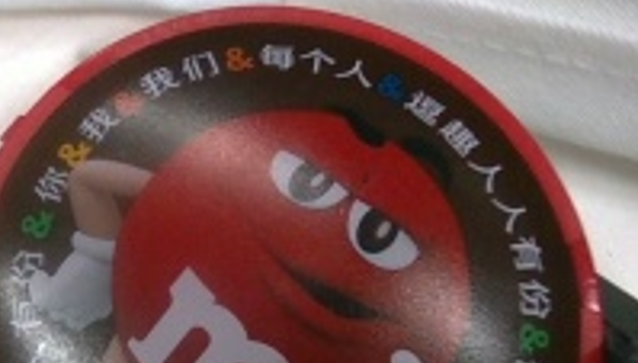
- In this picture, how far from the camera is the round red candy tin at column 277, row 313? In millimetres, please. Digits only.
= 73
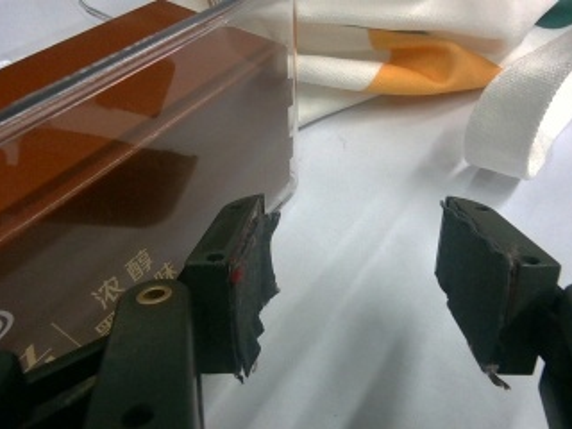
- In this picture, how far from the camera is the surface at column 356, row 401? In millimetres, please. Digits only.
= 106
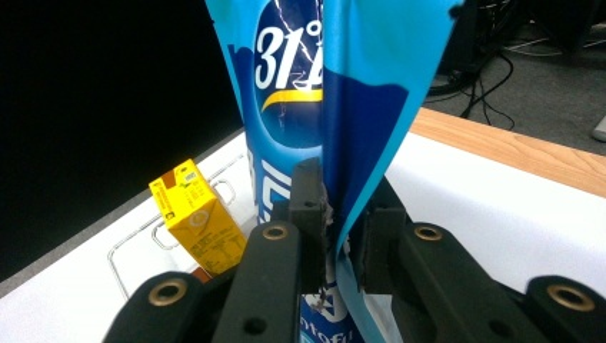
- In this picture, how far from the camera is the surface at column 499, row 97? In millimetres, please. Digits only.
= 1367
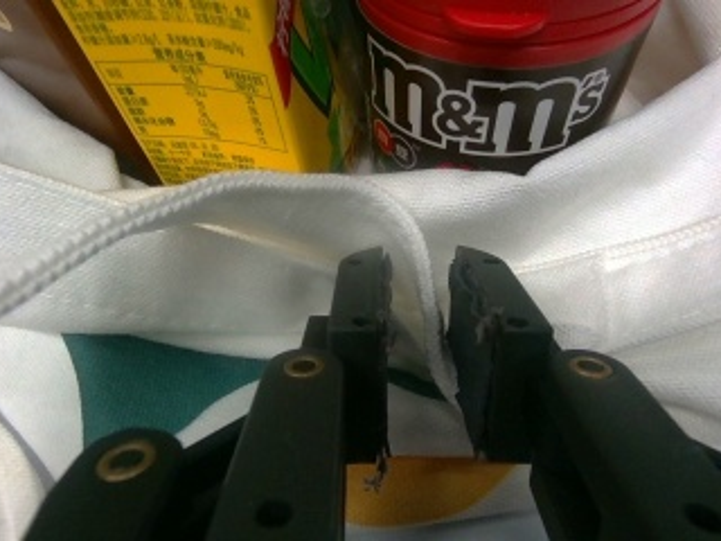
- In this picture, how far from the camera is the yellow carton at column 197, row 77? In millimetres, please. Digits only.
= 98
